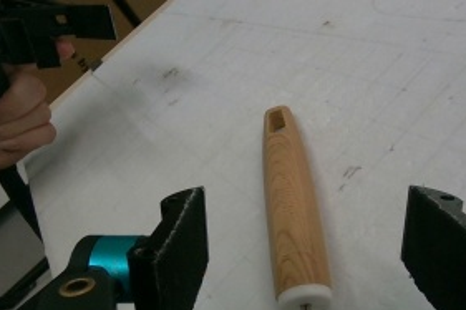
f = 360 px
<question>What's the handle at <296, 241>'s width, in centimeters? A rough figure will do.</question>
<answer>2 cm wide.</answer>
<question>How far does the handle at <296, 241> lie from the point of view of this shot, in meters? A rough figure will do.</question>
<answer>Roughly 0.14 m from the viewpoint.</answer>
